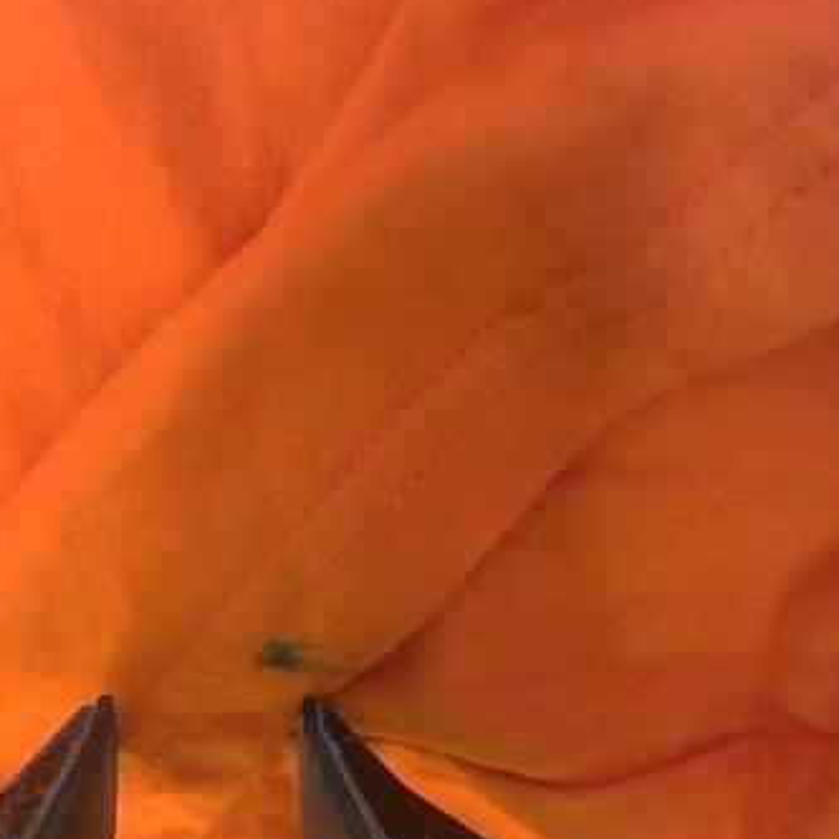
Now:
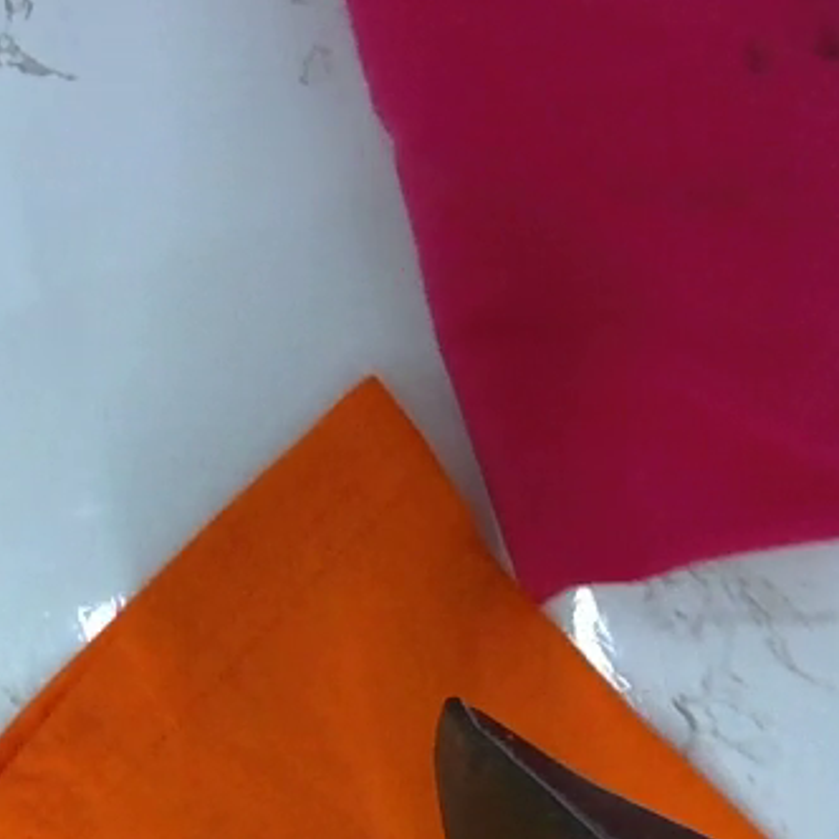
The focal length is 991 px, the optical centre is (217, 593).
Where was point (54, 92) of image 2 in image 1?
out of view
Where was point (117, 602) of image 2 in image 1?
out of view
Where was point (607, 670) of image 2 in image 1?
out of view
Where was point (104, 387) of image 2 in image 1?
out of view
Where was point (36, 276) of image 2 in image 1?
out of view
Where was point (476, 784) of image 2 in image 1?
on the gripper
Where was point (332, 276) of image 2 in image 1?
out of view
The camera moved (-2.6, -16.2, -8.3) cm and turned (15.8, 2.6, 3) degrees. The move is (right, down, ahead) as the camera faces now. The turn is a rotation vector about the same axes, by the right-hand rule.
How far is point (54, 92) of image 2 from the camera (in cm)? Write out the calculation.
Match in image 1: out of view, so can't triangulate
Depth ≈ 17.2 cm
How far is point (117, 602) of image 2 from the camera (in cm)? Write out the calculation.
Match in image 1: out of view, so can't triangulate
Depth ≈ 19.2 cm
